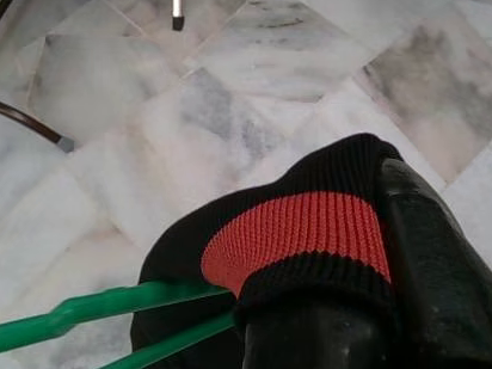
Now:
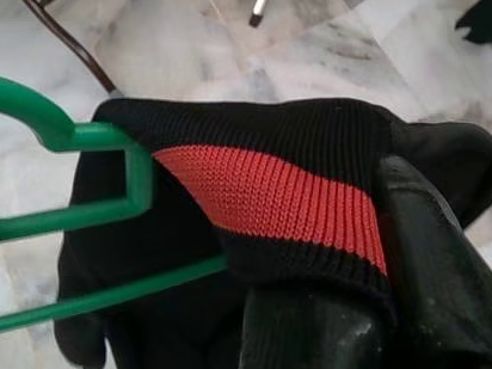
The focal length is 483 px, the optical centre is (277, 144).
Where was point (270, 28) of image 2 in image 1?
[195, 25]
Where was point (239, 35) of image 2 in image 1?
[167, 43]
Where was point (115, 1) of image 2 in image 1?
[32, 53]
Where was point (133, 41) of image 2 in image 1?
[63, 85]
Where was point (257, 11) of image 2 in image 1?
[177, 14]
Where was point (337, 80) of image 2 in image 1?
[278, 52]
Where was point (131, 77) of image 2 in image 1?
[74, 120]
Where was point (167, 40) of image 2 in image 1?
[97, 72]
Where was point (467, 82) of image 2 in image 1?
[403, 11]
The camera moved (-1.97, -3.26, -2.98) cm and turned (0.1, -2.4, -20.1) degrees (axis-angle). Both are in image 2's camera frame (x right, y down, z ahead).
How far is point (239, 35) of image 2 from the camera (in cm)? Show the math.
Match in image 1: (167, 43)
Lens distortion: small
Corrected for the turn = (167, 43) rotated by (-0.1, 2.4, 20.1) degrees = (229, 17)
Parallax in y = 17 − 35 = -18 px
Pixels from centre = 17 − 144 = -127 px
Depth = (focal length × move down − pixels from centre × move ahead) ÷ parallax = (483 × (-3.26) − (-127) × (-2.98)) ÷ (-18) = (-1574.58 − 378.46) ÷ (-18) = -1953.04 ÷ (-18) = 108.5 cm
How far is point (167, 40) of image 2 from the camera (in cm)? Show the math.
Match in image 1: (97, 72)
Lens distortion: small
Corrected for the turn = (97, 72) rotated by (-0.1, 2.4, 20.1) degrees = (154, 21)
Parallax in y = 21 − 40 = -19 px
Pixels from centre = 21 − 144 = -123 px
Depth = (focal length × move down − pixels from centre × move ahead) ÷ parallax = (483 × (-3.26) − (-123) × (-2.98)) ÷ (-19) = (-1574.58 − 366.54) ÷ (-19) = -1941.12 ÷ (-19) = 102.2 cm
